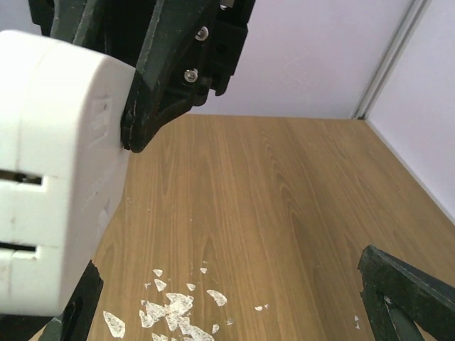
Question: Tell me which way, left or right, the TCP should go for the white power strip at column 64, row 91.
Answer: Left.

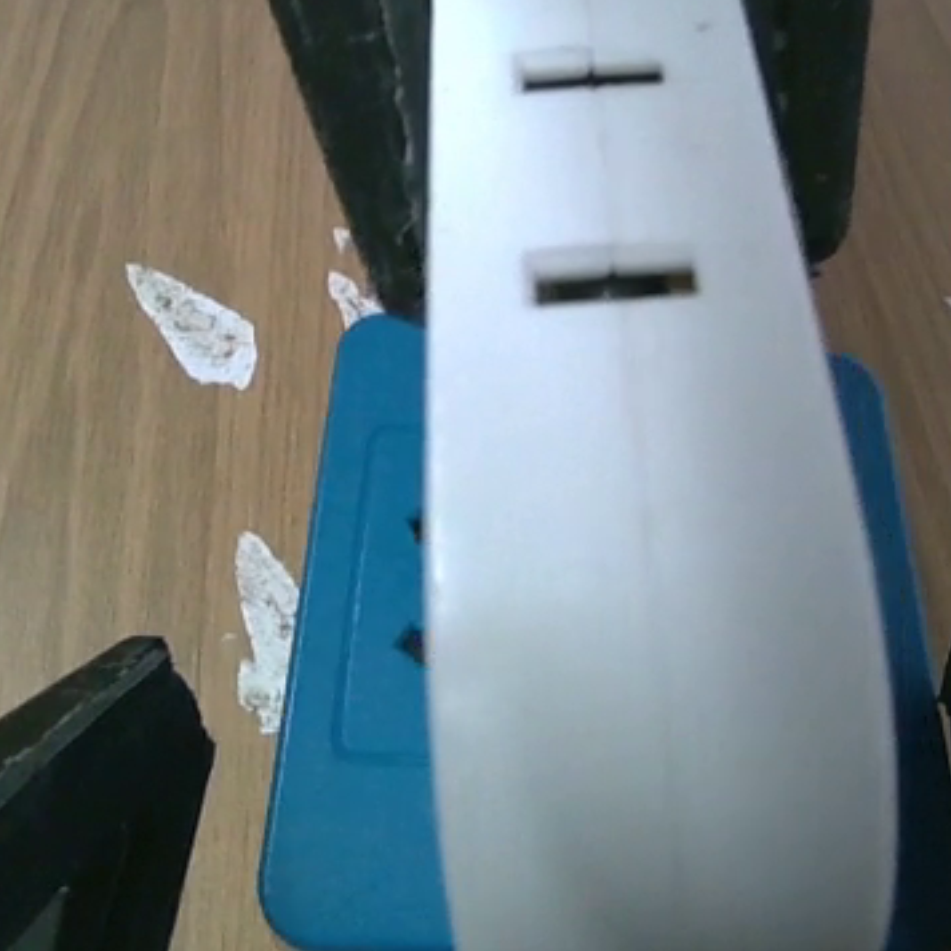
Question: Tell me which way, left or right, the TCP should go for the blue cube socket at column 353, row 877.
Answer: Left.

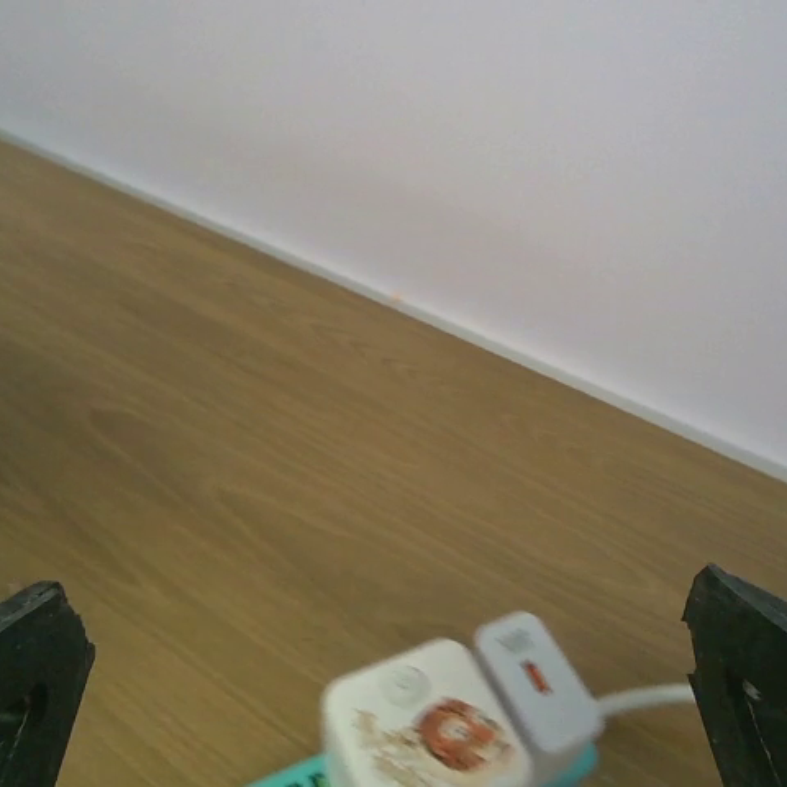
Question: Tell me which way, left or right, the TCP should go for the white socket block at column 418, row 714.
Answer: Right.

